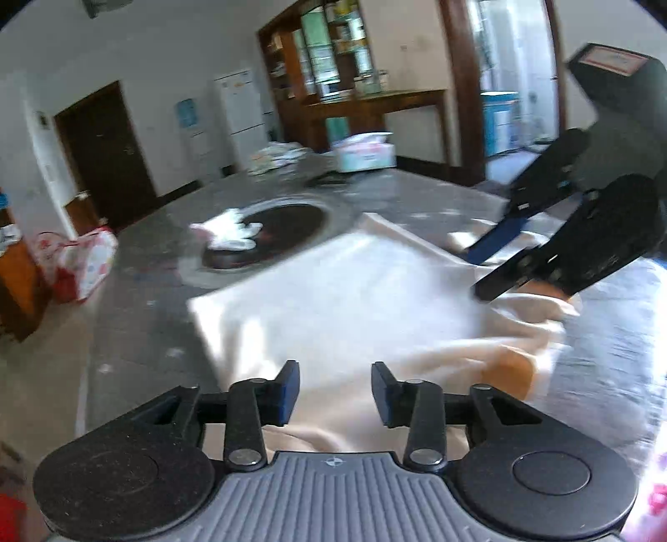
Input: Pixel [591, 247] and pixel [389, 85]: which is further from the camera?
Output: pixel [389, 85]
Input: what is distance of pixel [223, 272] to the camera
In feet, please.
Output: 1.5
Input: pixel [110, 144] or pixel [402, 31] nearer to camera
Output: pixel [402, 31]
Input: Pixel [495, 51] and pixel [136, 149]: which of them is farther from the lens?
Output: pixel [136, 149]
